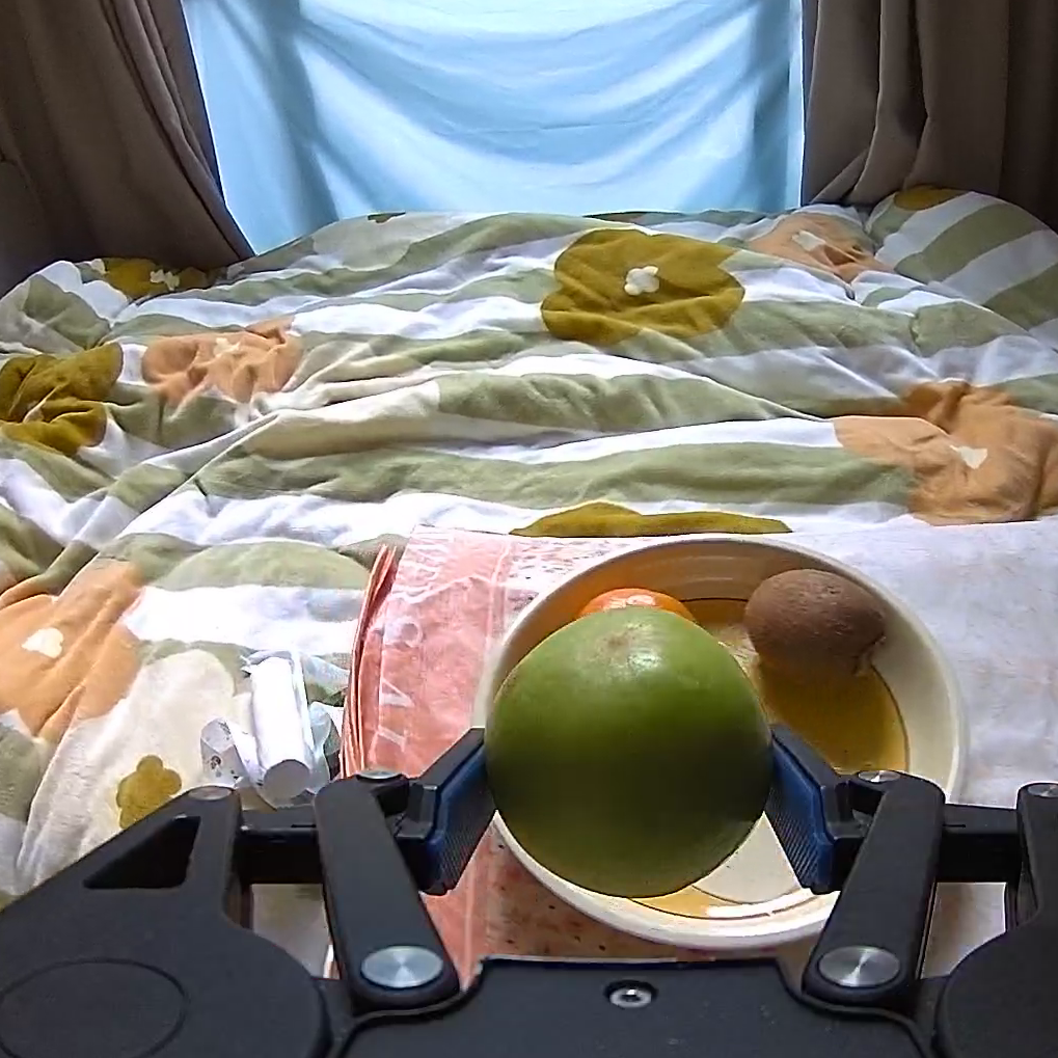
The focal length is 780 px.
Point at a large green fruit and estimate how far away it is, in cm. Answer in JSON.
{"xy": [628, 736], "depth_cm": 11.4}
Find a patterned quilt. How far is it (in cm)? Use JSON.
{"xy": [184, 464], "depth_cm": 80.2}
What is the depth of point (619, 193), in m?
1.390
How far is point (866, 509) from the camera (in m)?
0.689
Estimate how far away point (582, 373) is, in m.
0.844
